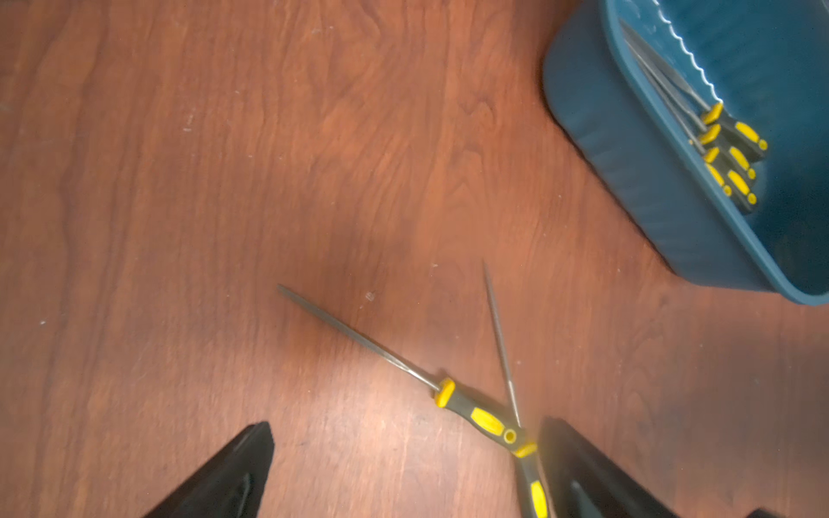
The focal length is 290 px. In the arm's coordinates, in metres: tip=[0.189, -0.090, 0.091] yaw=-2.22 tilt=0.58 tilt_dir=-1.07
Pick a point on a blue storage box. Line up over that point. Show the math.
Blue storage box: at (749, 49)
Where the gripper would land: (374, 359)
Gap right in the image ≈ 0.286 m
Gap up in the image ≈ 0.210 m
Image right, in the arm's axes = (cos(yaw), sin(yaw)) = (cos(-2.22), sin(-2.22)) = (-0.605, -0.797)
Image up, in the arm's axes = (-sin(yaw), cos(yaw)) = (0.797, -0.605)
Move = gap right · image right + gap up · image up = 0.286 · (-0.605, -0.797) + 0.210 · (0.797, -0.605) = (-0.006, -0.355) m
New position = tip + move = (0.189, -0.090) + (-0.006, -0.355) = (0.183, -0.445) m
Distance to move = √((-0.006)² + (-0.355)²) = 0.355 m
Lined up already (within 0.02 m)? 0.355 ≥ 0.02, so no
